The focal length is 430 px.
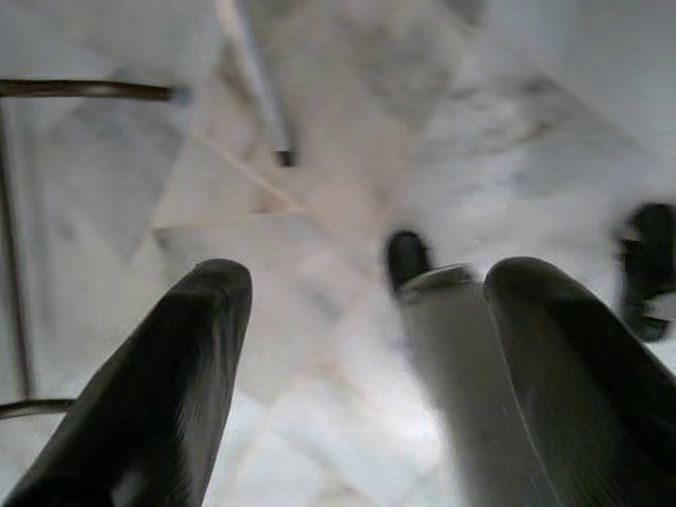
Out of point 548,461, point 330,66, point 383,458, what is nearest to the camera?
point 548,461

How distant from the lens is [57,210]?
75.0 centimetres

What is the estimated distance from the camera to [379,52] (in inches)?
23.33

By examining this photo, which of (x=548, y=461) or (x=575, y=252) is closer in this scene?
(x=548, y=461)

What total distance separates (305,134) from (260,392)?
0.405m

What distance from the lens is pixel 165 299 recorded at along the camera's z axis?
0.077 metres

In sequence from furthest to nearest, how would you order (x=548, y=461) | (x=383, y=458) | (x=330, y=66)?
1. (x=383, y=458)
2. (x=330, y=66)
3. (x=548, y=461)

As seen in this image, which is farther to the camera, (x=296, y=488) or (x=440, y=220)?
(x=296, y=488)

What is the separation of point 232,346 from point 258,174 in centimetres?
56.9

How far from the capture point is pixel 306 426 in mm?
691

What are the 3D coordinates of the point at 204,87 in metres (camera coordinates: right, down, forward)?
(-0.202, -0.242, 0.624)

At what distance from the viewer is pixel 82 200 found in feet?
2.396

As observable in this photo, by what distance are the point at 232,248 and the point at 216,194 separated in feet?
0.276

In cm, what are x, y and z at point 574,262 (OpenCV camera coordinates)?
(32.7, 1.2, 61.3)

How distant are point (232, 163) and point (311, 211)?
13.5 cm

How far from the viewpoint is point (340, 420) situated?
683 millimetres

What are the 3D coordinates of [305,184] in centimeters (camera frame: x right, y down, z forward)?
(-5.5, -10.1, 62.8)

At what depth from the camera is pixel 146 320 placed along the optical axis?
2.79 inches

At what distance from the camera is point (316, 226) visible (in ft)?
2.089

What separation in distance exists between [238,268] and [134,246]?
26.62 inches

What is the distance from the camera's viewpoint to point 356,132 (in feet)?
2.004

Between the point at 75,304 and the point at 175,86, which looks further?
the point at 75,304

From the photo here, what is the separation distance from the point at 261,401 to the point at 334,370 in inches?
5.21
